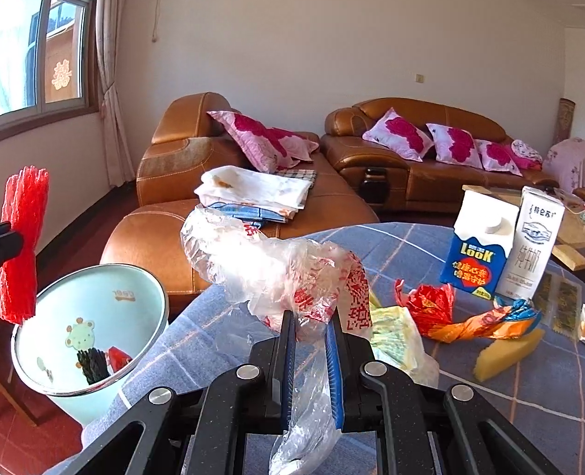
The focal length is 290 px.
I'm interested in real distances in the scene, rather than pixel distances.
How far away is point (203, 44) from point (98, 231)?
1.814 meters

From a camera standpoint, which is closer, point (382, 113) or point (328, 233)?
point (328, 233)

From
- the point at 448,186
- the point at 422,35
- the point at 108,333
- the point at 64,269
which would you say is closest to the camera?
the point at 108,333

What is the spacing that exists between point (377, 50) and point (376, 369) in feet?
9.479

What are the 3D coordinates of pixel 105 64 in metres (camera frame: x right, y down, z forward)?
(-1.585, -1.462, 1.684)

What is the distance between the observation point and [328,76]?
2294 mm

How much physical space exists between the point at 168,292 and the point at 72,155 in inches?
68.29

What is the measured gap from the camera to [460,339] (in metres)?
0.226

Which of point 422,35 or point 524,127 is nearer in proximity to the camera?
point 422,35

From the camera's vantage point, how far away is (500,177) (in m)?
1.841

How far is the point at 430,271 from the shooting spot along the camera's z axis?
1.073 feet

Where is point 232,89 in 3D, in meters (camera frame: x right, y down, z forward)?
(-0.551, -1.325, 2.281)

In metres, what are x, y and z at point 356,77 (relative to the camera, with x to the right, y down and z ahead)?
(0.573, -1.487, 2.313)

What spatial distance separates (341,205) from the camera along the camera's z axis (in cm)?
106.8

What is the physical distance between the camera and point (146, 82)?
6.919 feet

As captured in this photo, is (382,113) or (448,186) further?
(382,113)

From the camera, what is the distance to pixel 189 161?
3.743 feet

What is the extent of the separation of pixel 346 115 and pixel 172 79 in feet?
5.251

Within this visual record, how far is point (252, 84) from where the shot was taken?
2.281 m

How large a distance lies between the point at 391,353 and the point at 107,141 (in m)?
2.693

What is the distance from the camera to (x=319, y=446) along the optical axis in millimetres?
122

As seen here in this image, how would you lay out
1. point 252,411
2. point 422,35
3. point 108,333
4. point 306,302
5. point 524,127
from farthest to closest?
point 524,127 → point 422,35 → point 108,333 → point 306,302 → point 252,411

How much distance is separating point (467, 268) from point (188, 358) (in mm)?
303
